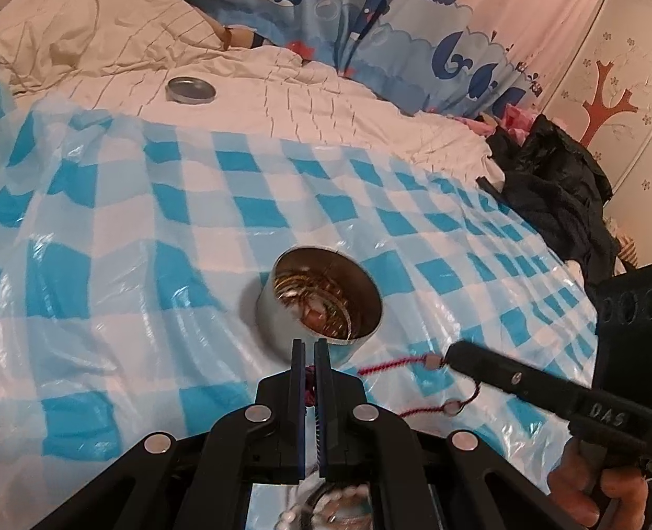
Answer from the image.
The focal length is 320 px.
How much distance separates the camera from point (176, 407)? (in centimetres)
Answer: 17.8 cm
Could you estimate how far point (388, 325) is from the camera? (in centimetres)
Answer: 29.9 cm
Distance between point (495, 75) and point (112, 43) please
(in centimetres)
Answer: 136.0 cm
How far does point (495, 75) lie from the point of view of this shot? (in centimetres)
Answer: 105.6 cm
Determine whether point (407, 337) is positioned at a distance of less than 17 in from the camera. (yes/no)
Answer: yes
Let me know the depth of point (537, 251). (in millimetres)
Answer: 676 mm
